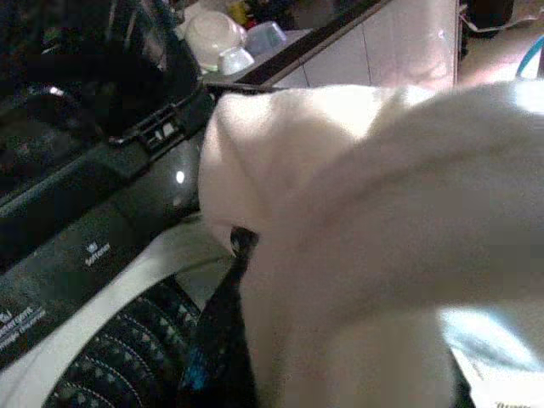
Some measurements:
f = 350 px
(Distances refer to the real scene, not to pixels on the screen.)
* **distance between pixel x=71, y=338 and pixel x=360, y=193:** 41.9 cm
* **pixel x=360, y=247 depth:** 6.3 cm
* **pixel x=230, y=38 compared to pixel x=392, y=160, nearer:** pixel x=392, y=160
* **pixel x=230, y=38 ↔ pixel x=360, y=247 distance:** 90.9 cm
* **pixel x=340, y=41 z distance from camera:** 84.9 cm
* **depth excess of pixel x=71, y=338 over pixel x=360, y=193:** 30.8 cm
